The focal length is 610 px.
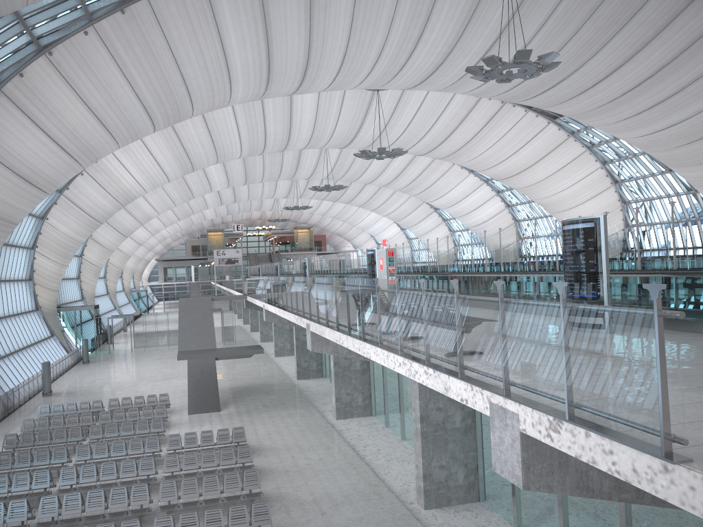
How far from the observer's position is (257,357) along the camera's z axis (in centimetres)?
4414

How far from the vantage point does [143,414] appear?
25.3 metres

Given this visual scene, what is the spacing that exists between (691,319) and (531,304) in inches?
227

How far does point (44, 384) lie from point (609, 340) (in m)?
35.0

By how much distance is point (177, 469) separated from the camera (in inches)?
711

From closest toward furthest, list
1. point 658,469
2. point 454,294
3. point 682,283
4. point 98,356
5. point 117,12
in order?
1. point 658,469
2. point 454,294
3. point 682,283
4. point 117,12
5. point 98,356

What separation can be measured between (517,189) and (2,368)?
45412 millimetres

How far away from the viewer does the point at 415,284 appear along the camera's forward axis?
7.63m

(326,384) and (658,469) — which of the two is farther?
(326,384)

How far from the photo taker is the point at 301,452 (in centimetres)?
2075

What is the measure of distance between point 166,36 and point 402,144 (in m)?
30.1

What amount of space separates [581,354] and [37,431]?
82.7 feet

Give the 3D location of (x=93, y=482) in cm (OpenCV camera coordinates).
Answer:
(-792, 674, 1871)

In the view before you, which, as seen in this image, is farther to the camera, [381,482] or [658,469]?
[381,482]

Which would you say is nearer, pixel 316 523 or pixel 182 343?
pixel 316 523

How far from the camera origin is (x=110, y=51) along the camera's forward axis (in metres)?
24.9

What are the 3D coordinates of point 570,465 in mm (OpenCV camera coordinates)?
(1956, 1808, 5445)

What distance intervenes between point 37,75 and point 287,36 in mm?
10737

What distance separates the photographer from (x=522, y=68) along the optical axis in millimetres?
26272

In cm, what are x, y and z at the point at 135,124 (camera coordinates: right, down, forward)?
(-1053, -678, 2969)

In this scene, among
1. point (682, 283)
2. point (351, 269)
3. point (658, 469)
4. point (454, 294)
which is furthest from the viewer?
point (351, 269)

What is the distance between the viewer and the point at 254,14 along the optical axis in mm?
26360

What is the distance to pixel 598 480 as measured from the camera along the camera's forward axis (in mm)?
5517
